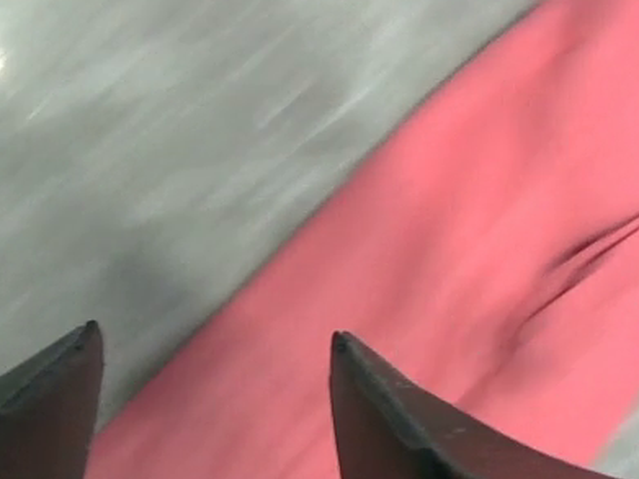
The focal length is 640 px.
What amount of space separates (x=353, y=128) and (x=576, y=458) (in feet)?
0.858

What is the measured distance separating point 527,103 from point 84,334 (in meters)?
0.242

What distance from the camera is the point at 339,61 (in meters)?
0.260

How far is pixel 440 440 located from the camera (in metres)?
0.087

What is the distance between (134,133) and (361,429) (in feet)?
0.491

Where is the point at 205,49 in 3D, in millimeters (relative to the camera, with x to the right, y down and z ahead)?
(-41, -68, 230)

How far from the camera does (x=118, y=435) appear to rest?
23.7 centimetres

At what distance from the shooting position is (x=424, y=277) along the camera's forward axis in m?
0.306

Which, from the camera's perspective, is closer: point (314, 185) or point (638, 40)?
point (314, 185)

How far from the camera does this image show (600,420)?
1.330 ft

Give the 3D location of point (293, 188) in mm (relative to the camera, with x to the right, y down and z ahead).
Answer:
(-11, -20, 260)

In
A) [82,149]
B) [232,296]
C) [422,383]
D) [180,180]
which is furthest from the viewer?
[422,383]

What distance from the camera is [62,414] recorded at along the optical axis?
0.109m

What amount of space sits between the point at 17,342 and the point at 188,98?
4.18 inches

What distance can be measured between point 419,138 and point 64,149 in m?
0.148

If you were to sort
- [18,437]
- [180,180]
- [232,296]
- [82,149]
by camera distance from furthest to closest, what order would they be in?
[232,296], [180,180], [82,149], [18,437]

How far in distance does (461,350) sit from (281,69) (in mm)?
169

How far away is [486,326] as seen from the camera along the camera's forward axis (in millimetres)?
335

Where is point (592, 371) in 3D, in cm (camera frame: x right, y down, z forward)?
(15.8, 7.8, 39.0)

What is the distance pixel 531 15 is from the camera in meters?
0.307

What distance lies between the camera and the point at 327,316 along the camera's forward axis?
0.921 ft

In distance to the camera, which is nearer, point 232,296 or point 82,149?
point 82,149

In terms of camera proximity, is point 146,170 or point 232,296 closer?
point 146,170
